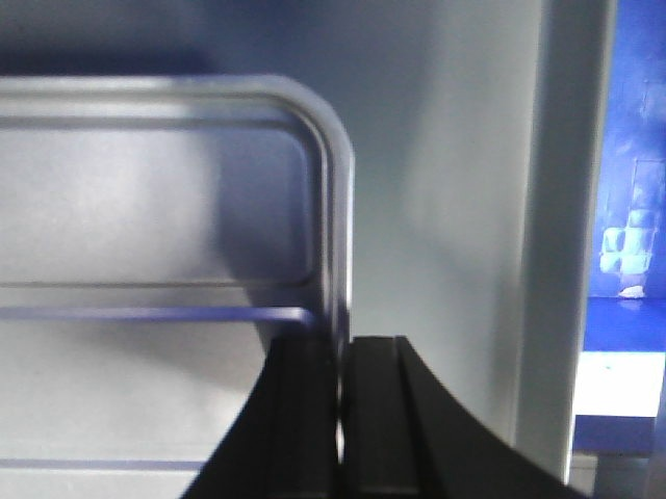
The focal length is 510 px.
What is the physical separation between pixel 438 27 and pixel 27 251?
0.115m

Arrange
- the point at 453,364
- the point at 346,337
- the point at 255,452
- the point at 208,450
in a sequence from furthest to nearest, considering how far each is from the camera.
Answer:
the point at 453,364
the point at 208,450
the point at 346,337
the point at 255,452

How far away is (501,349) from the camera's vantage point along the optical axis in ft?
0.557

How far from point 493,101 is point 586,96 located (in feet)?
0.088

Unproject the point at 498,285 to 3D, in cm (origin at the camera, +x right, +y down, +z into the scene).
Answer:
(5.3, 1.7, 16.6)

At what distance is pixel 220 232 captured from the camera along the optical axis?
0.381 feet

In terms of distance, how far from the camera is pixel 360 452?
0.255 ft

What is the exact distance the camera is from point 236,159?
0.364ft

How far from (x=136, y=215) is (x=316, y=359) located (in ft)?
0.173

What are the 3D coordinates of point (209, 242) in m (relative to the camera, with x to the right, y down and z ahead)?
(-0.028, 0.003, 0.117)

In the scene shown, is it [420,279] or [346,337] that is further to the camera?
[420,279]

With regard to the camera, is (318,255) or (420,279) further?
(420,279)

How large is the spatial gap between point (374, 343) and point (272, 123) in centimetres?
5.1

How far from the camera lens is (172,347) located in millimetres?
133

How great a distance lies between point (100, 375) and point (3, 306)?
0.030 meters

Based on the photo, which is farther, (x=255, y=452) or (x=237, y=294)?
(x=237, y=294)

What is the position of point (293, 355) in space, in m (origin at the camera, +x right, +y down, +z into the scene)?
(-0.008, 0.025, 0.102)

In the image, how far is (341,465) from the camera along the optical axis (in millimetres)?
76

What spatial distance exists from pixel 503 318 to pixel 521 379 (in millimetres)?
24

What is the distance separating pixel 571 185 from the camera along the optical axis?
6.13 inches

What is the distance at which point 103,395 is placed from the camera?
0.454 feet

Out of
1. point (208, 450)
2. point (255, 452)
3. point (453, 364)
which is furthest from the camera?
point (453, 364)

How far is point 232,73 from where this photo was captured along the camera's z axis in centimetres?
13.2
